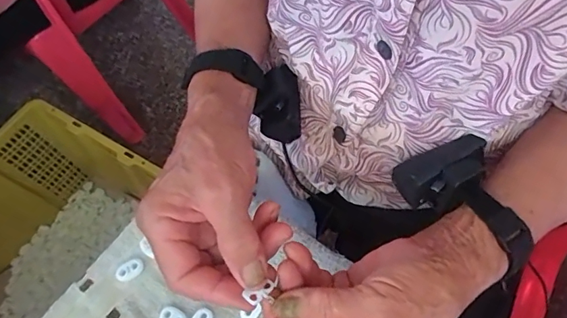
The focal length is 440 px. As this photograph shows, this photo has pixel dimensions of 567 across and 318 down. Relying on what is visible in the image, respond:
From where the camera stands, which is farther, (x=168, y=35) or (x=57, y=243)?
(x=168, y=35)

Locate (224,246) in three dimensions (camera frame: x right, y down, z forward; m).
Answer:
(-0.034, 0.050, 0.264)

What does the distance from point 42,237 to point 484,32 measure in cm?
92.5

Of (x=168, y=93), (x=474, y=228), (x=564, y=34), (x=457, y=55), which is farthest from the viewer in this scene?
(x=168, y=93)

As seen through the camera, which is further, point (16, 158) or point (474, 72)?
point (16, 158)

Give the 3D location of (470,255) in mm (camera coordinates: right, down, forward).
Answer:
(119, 60, 280)

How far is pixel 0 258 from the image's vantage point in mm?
881

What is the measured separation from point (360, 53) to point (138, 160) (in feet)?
1.665

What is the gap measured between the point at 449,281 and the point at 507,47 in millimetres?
146

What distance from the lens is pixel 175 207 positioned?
0.885 feet

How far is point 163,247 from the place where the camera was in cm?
27.0

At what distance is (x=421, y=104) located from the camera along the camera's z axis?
317 mm

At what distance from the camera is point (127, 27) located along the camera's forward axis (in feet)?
3.884

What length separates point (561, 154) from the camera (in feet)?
1.032

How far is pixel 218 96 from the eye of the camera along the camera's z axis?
1.018 ft

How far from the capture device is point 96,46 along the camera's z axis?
115.5 cm

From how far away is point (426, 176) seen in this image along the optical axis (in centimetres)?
30.8

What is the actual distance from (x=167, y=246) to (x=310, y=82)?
0.172 m

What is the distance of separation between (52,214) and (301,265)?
0.820 meters

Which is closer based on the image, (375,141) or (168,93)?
(375,141)

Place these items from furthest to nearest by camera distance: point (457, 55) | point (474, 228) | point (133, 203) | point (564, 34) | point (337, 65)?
point (133, 203), point (337, 65), point (474, 228), point (457, 55), point (564, 34)

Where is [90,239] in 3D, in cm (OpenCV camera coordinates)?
(-37.7, 15.4, 90.2)

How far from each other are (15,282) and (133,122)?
37.6cm
